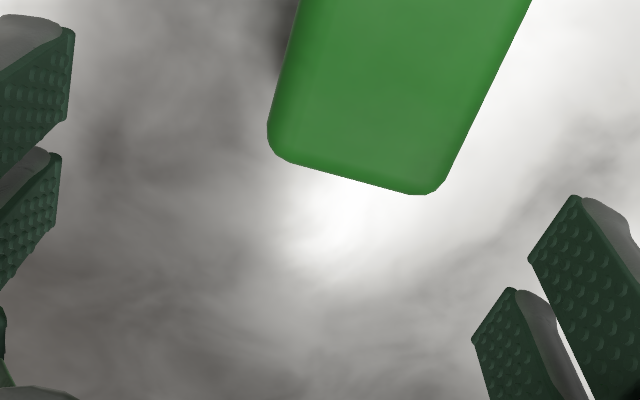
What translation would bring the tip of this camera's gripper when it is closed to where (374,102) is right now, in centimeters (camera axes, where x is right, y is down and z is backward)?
(1.9, -2.9, -2.5)

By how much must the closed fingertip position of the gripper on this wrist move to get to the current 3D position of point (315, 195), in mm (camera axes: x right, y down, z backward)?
(2, -4, -102)

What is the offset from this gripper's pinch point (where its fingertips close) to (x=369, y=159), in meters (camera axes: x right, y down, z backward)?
(0.018, -0.014, -0.035)

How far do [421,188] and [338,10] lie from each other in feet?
0.199

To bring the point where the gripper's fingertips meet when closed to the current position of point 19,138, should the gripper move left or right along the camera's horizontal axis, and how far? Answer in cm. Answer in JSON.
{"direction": "left", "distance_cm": 5.0}

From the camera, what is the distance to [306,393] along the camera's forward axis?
1.008ft

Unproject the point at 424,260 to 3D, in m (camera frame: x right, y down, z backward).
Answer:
(0.047, 0.027, -0.255)

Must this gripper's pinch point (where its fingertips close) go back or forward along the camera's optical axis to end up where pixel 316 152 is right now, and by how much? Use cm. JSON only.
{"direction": "forward", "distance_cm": 3.5}

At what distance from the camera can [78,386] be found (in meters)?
0.310

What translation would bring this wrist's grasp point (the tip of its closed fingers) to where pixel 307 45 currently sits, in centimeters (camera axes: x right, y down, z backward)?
(0.0, -4.4, -1.9)

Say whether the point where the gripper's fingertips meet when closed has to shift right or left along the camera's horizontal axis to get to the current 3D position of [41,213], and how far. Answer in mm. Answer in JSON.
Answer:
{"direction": "left", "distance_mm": 58}

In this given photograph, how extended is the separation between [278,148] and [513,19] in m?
0.074

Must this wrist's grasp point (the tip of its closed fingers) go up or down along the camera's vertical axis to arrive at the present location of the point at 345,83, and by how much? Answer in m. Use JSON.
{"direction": "up", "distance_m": 0.034}

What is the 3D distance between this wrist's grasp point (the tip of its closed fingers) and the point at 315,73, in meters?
0.043

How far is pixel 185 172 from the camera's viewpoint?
0.234m

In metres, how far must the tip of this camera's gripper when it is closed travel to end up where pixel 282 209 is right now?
0.108

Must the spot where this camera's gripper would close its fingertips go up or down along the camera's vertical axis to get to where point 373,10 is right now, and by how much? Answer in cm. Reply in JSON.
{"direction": "up", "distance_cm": 5.1}

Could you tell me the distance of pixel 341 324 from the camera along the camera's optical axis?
0.278 metres

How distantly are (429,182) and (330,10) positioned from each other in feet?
0.198

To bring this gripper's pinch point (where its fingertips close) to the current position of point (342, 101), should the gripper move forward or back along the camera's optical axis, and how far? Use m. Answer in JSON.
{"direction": "forward", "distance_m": 0.026}
